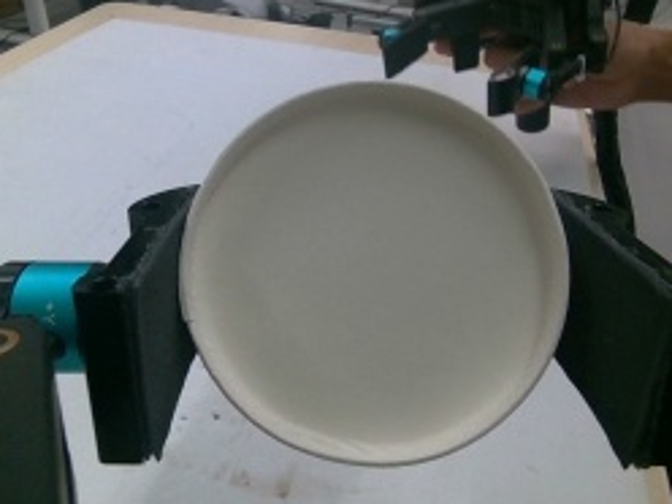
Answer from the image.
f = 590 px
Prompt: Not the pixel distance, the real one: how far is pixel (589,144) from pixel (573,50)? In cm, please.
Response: 20.0

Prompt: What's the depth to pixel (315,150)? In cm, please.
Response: 8.1

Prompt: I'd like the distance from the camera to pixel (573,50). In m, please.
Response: 0.313

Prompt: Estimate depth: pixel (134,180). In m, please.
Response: 0.393

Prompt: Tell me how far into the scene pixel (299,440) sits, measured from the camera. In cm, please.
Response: 8.0

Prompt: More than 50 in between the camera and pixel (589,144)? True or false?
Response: False.

